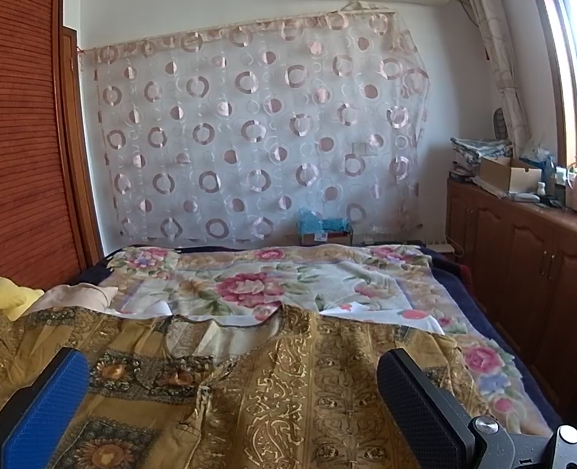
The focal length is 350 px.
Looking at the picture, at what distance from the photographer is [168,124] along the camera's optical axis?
83.08 inches

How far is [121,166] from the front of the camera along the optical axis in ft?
7.20

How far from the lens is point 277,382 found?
14.16 inches

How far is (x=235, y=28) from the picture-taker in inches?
76.43

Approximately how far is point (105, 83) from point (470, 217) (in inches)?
98.43

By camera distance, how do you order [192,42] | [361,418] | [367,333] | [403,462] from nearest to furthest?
[403,462] < [361,418] < [367,333] < [192,42]

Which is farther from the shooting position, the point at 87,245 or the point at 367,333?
the point at 87,245

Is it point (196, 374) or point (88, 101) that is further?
point (88, 101)

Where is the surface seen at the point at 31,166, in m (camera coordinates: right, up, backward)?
(-0.944, 0.277, -1.039)

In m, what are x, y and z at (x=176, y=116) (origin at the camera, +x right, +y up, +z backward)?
(-0.700, 0.769, -2.099)

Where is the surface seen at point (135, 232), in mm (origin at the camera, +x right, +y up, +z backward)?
(-1071, 20, -2312)

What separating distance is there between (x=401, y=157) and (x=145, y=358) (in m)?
2.01

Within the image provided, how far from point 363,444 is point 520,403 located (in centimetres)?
50.5

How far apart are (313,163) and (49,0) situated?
1729mm

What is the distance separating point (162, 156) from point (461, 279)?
1.88 meters

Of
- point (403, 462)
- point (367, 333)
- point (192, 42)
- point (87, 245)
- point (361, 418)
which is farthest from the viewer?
point (192, 42)

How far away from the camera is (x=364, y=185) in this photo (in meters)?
2.16

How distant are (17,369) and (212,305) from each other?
762 mm

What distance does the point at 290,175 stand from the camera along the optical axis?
2172mm

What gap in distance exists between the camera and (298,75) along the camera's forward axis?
201.1cm

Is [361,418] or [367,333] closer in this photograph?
[361,418]

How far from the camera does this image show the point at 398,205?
2.18m

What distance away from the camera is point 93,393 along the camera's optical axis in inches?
13.20
